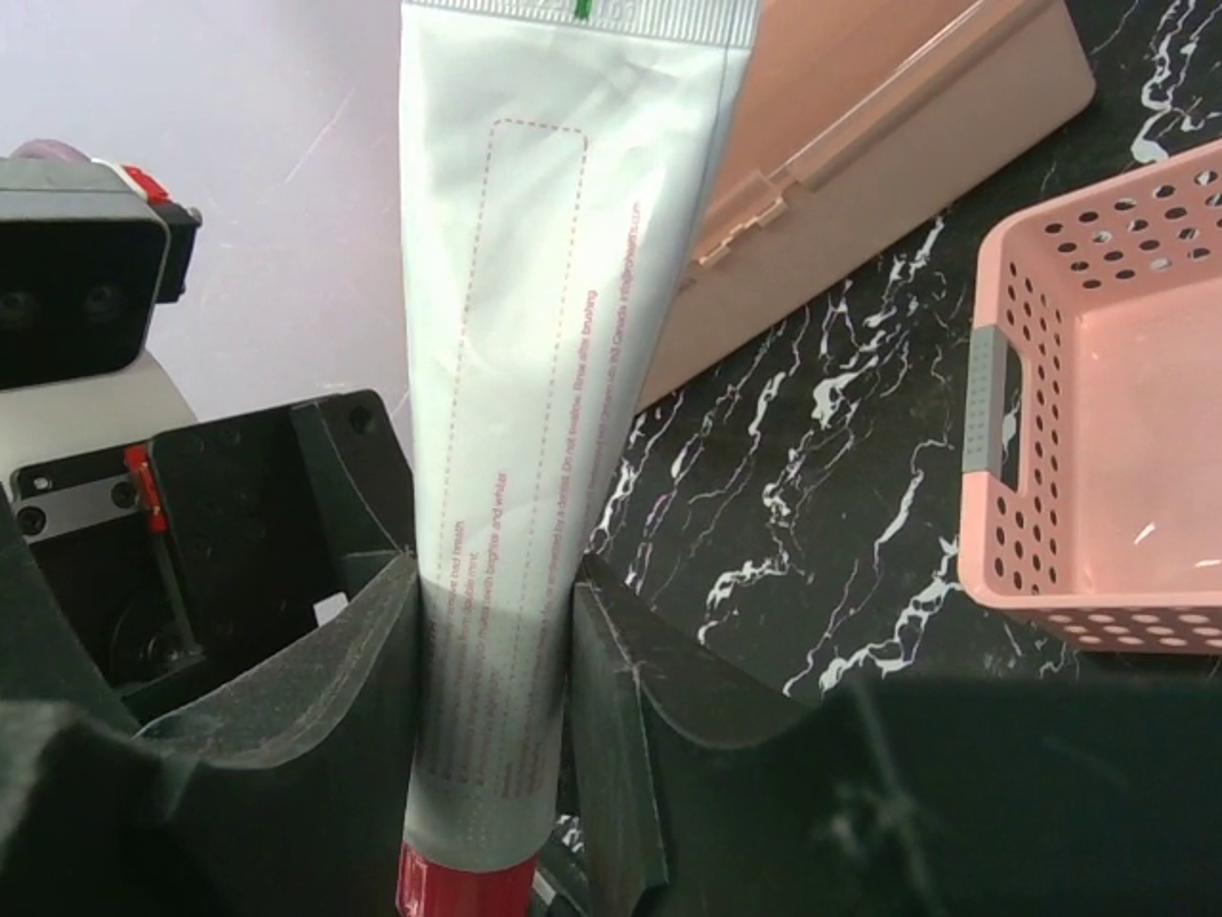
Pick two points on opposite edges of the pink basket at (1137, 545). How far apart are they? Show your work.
True span ≈ 21.2 cm
Opposite edges: (1136, 172), (1136, 650)
Span in the image = 650 − 172 = 478 px
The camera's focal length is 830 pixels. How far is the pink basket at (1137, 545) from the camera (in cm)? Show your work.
Distance from the camera = focal length × true span / span in the image = 830 × 21.2 / 478 = 36.8 cm
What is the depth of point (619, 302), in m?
0.10
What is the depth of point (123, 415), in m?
0.19
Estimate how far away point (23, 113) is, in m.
0.58
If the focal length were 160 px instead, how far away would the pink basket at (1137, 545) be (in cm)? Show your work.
Distance from the camera = focal length × true span / span in the image = 160 × 21.2 / 478 = 7.1 cm
